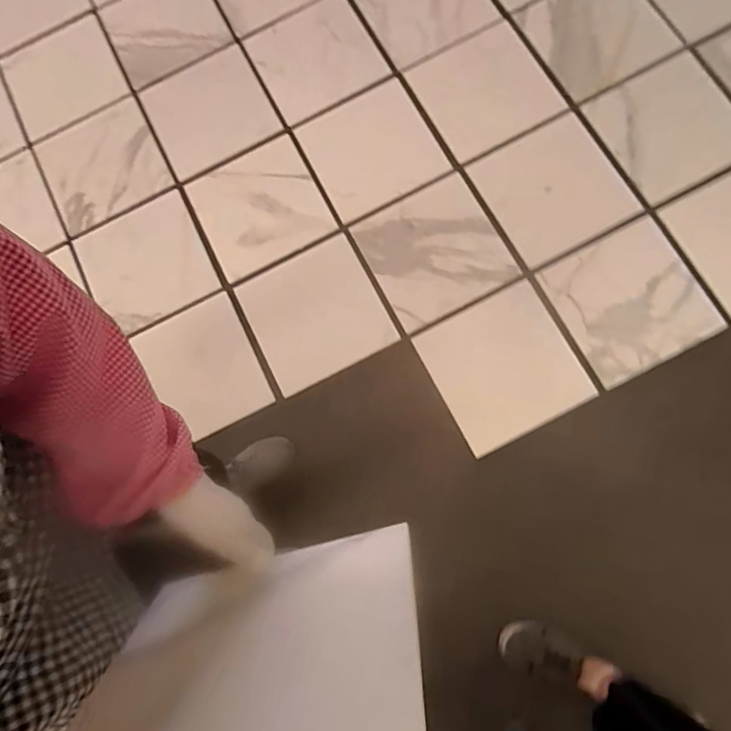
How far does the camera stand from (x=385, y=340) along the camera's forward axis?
118.4 centimetres

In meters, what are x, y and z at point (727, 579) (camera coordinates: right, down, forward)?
(0.823, 0.486, 1.154)

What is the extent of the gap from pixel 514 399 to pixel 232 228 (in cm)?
81.0

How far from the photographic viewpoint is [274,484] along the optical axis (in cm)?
114.1

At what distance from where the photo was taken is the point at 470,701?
1050 millimetres

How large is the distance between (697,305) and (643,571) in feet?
2.04

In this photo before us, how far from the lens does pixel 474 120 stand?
1267mm

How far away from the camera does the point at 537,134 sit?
48.36 inches

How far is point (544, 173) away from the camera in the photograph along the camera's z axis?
1196 millimetres

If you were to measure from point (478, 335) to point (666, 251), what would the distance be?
0.48m

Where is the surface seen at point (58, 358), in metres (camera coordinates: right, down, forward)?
(-0.210, -0.005, 0.347)

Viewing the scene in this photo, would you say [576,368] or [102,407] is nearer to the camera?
[102,407]

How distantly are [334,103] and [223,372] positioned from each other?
769mm

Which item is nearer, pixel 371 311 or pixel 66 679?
pixel 66 679

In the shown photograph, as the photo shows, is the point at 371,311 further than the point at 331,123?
No

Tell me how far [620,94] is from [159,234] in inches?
48.40

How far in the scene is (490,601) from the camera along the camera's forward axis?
110.7 centimetres

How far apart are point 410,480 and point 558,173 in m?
0.80

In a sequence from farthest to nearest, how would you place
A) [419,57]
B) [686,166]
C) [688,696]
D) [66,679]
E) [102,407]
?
[419,57]
[686,166]
[688,696]
[66,679]
[102,407]

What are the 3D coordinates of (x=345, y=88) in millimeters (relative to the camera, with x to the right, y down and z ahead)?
(-54, -735, 1349)

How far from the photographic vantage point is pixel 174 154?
1.43 meters

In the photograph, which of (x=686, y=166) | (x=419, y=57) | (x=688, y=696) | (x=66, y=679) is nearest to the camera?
(x=66, y=679)

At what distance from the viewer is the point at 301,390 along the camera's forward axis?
121.0cm
